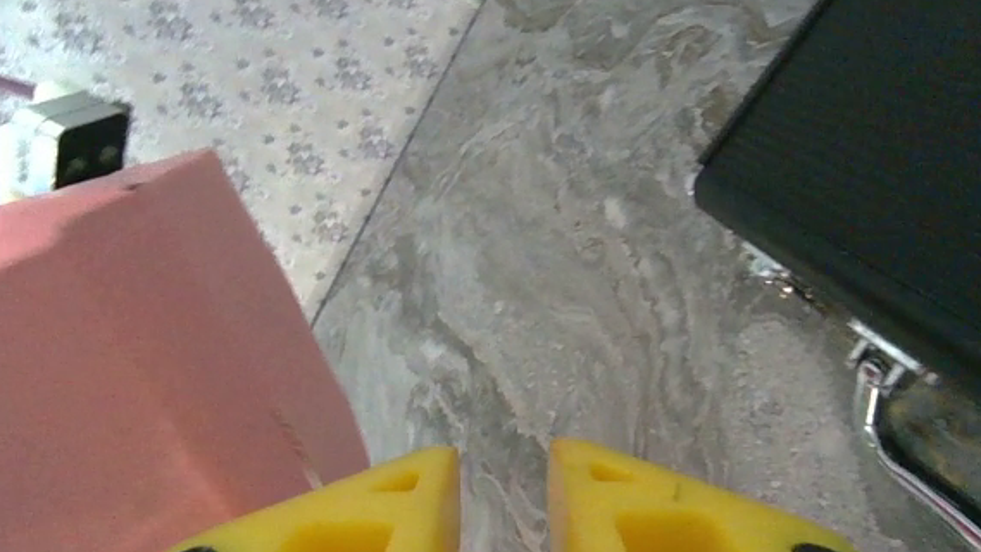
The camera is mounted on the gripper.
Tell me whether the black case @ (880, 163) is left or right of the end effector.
right
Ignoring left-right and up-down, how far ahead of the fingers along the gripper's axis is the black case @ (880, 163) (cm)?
12.9
